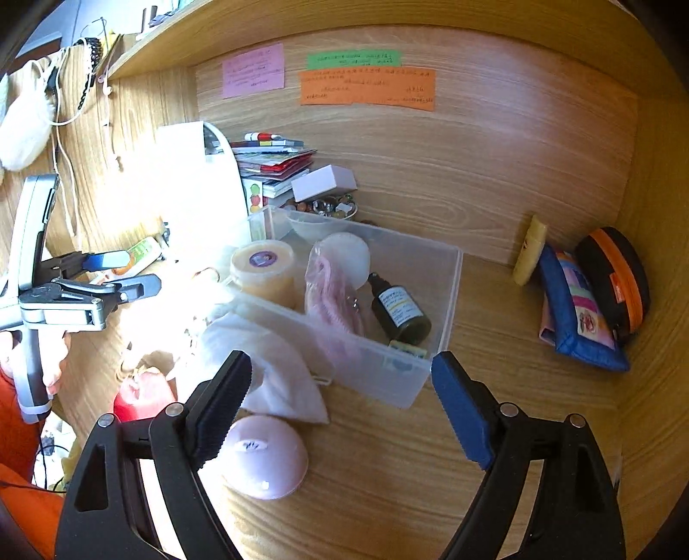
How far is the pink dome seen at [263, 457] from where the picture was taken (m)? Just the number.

0.132

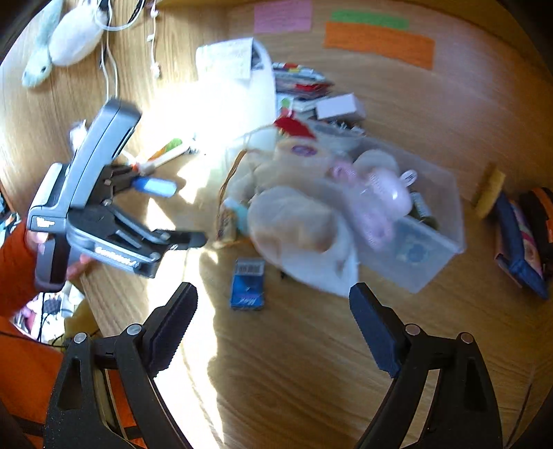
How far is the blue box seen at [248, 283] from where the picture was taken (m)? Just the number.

0.179

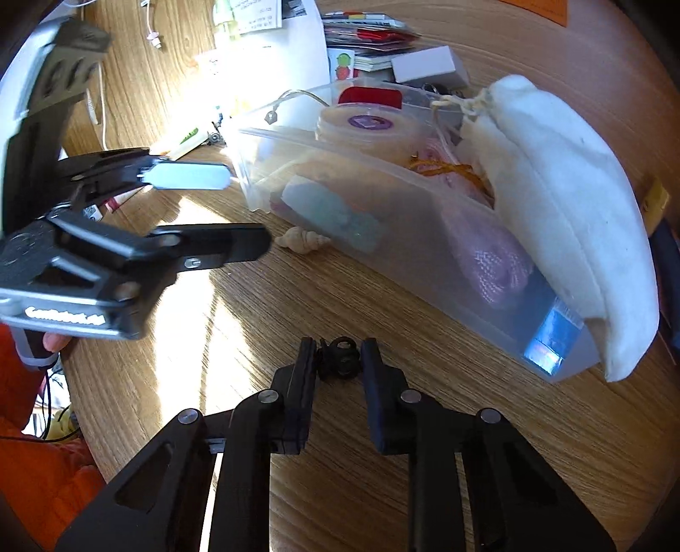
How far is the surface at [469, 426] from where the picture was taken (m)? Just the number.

0.066

